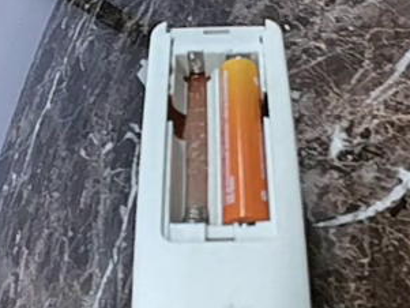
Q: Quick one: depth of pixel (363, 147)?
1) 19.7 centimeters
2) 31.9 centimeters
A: 1) 19.7 centimeters
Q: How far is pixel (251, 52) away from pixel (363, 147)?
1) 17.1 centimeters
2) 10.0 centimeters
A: 2) 10.0 centimeters
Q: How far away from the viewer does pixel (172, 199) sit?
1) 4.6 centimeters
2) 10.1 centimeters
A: 2) 10.1 centimeters
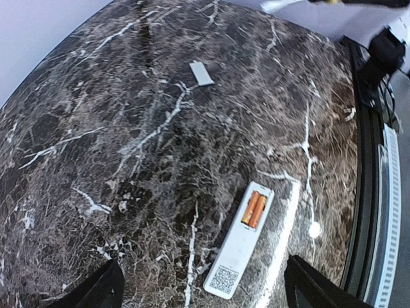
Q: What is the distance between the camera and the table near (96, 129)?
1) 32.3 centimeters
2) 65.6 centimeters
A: 1) 32.3 centimeters
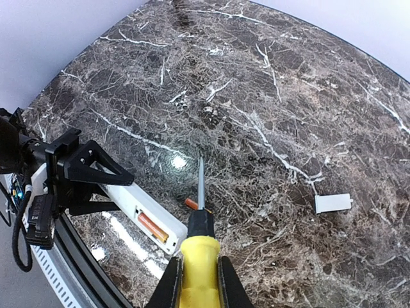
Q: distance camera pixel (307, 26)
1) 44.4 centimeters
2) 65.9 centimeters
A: 1) 44.4 centimeters
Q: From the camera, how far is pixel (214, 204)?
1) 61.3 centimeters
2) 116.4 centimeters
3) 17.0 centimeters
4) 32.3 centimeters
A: 4) 32.3 centimeters
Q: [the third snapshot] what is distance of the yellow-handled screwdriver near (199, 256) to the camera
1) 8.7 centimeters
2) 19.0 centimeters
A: 1) 8.7 centimeters
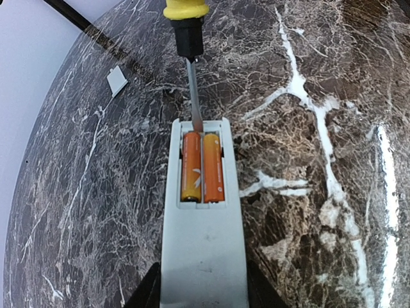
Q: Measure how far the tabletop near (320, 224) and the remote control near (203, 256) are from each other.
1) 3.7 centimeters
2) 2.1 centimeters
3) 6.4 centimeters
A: 3) 6.4 centimeters
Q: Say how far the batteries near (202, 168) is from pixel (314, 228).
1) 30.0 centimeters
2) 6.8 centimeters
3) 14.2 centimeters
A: 2) 6.8 centimeters
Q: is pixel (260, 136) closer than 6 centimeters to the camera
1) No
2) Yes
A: 1) No
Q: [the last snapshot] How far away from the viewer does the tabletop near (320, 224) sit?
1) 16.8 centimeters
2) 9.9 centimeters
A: 2) 9.9 centimeters
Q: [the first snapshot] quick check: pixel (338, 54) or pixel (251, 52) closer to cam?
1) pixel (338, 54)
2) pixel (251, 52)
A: 2) pixel (251, 52)
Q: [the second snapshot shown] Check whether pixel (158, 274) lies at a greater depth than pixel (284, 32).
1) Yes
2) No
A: 2) No
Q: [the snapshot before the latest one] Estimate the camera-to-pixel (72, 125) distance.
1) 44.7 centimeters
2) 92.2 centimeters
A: 1) 44.7 centimeters
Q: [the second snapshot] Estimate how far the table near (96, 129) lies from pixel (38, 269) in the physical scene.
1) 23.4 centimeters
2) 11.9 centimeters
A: 1) 23.4 centimeters
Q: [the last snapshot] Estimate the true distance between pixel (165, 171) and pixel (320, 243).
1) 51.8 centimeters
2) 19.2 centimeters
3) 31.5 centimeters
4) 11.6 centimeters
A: 4) 11.6 centimeters
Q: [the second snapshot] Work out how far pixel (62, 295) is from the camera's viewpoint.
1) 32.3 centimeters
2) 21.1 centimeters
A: 2) 21.1 centimeters
